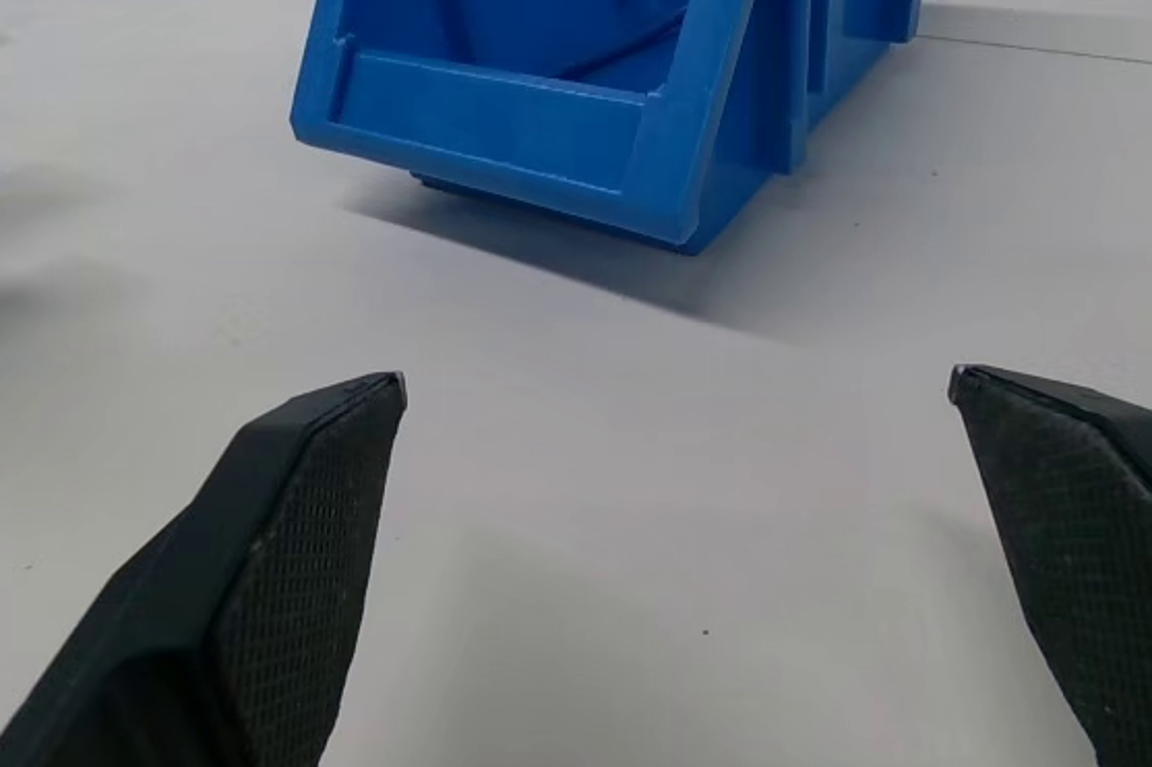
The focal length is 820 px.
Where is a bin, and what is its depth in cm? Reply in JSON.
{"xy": [629, 21], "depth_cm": 29.9}
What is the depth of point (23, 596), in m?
0.147
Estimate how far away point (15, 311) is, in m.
0.219
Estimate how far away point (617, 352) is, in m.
0.182
